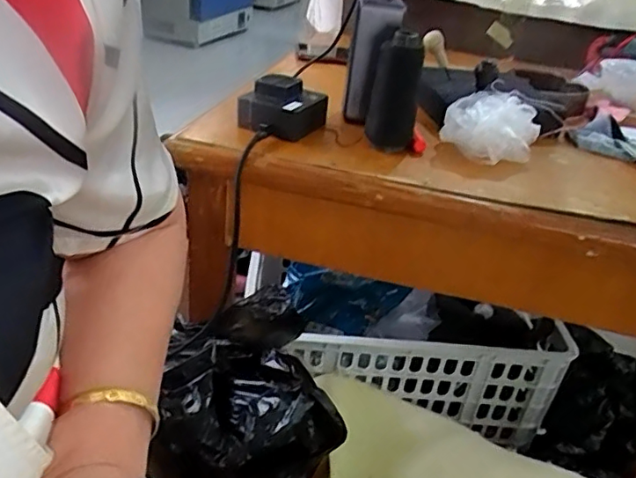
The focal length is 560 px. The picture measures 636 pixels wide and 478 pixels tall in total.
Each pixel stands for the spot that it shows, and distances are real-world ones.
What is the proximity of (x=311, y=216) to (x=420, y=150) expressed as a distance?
13.0 cm

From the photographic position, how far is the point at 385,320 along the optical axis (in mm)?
899

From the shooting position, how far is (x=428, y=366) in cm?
82.3

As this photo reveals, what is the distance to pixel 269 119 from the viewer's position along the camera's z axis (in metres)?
0.568

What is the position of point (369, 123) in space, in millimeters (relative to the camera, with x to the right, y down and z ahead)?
(52, -117, 570)

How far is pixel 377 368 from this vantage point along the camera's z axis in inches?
32.62

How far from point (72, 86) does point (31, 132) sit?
0.91 inches

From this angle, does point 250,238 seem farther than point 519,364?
No

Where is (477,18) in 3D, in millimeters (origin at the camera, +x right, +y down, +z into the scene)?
(293, -404, 1028)

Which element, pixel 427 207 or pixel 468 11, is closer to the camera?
pixel 427 207

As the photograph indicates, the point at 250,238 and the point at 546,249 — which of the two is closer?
the point at 546,249

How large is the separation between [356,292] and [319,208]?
1.106 ft

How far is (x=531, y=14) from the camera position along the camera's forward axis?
102.2 cm

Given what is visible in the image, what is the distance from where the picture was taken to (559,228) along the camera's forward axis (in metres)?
0.487

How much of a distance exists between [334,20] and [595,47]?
45.9 cm

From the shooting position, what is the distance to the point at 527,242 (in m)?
0.507

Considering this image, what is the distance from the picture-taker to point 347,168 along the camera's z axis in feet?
1.743

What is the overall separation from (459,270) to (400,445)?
0.342 meters

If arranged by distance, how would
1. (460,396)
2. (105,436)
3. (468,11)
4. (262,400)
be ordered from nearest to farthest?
(105,436) < (262,400) < (460,396) < (468,11)

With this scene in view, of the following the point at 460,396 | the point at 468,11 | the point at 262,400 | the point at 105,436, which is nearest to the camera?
the point at 105,436

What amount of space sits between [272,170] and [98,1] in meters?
0.316

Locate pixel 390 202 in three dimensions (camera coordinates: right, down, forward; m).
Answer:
(0.067, -0.034, 0.521)

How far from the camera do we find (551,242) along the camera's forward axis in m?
0.496
